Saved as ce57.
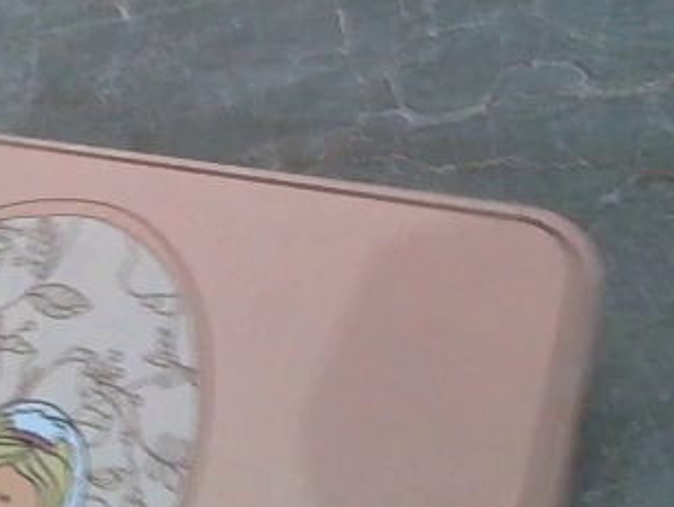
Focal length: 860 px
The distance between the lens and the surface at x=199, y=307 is 0.20 m.
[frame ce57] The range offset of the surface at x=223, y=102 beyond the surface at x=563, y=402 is 0.16 m.
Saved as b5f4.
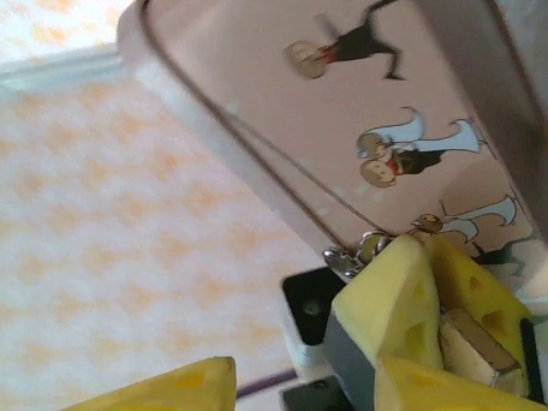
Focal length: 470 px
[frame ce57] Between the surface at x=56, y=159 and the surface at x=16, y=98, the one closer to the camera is the surface at x=56, y=159.
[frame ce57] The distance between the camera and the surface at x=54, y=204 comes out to 0.22 m.
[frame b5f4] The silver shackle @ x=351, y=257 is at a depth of 0.19 m.
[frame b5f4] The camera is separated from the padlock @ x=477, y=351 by 0.12 m.
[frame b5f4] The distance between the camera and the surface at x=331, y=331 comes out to 0.17 m.
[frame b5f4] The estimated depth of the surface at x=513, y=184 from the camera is 0.15 m.
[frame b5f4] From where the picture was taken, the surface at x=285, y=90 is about 0.14 m away.
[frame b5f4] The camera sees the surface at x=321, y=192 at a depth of 0.17 m.
